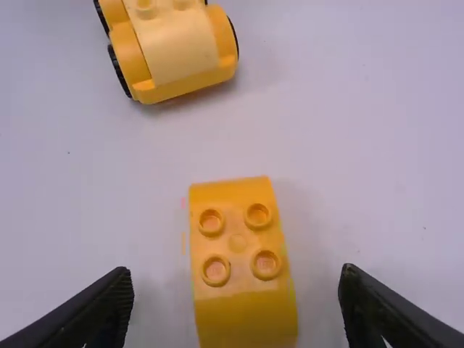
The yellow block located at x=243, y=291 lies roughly 12 millimetres from the fingertips.
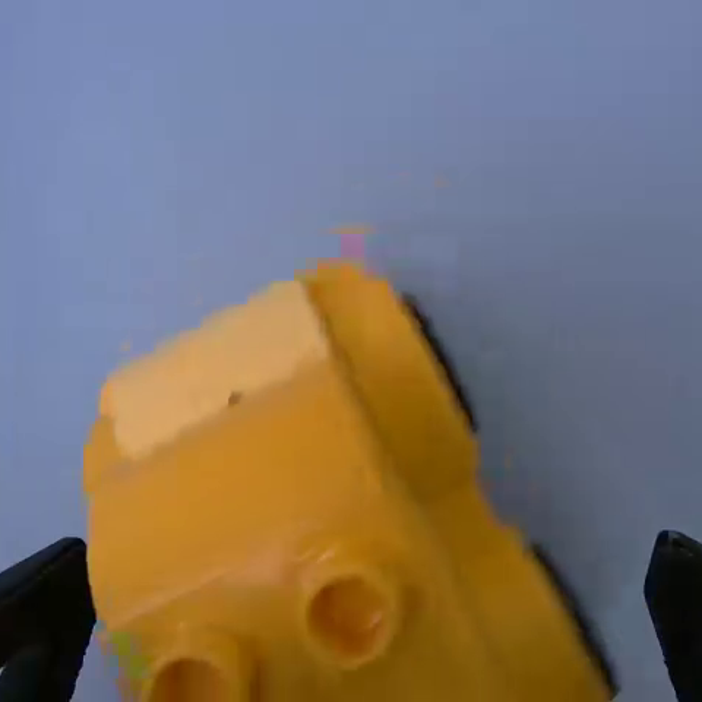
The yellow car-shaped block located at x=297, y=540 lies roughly 35 millimetres from the fingertips.
